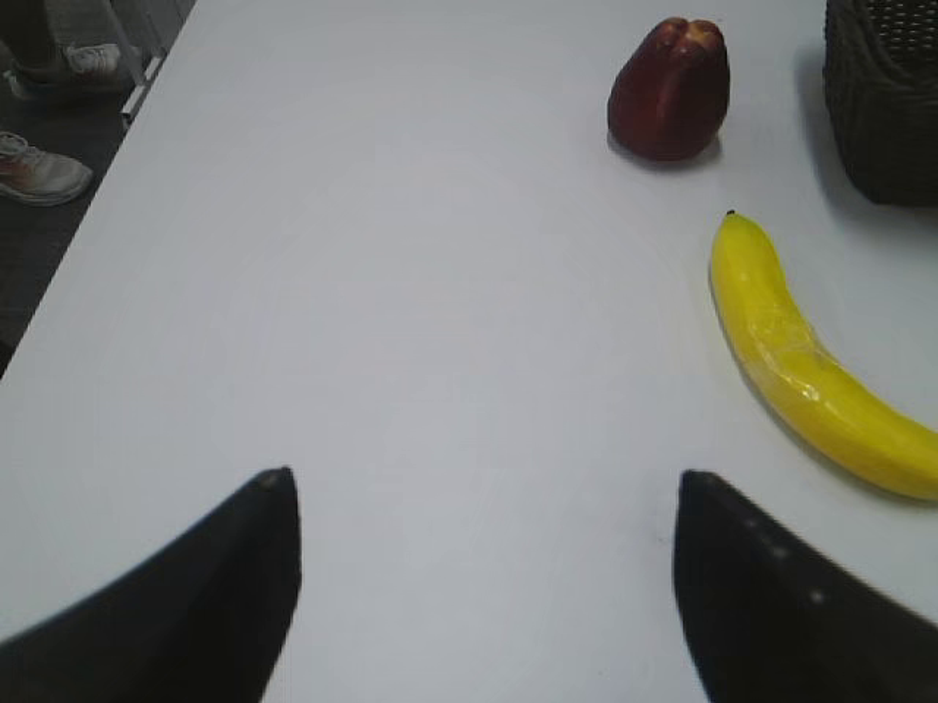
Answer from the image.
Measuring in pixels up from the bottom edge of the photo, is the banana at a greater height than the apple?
no
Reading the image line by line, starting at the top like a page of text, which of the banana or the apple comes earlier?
the apple
